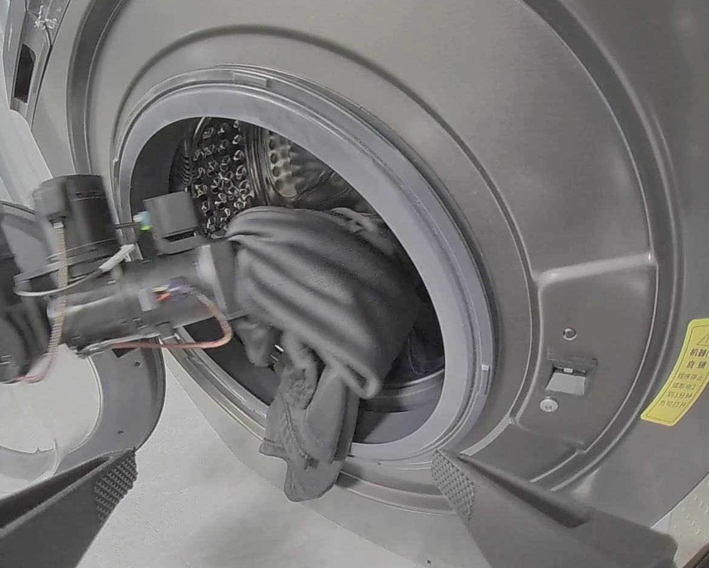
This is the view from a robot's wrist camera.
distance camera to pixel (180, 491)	54.2 cm
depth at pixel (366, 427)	28.2 cm
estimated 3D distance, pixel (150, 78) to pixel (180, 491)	75.8 cm
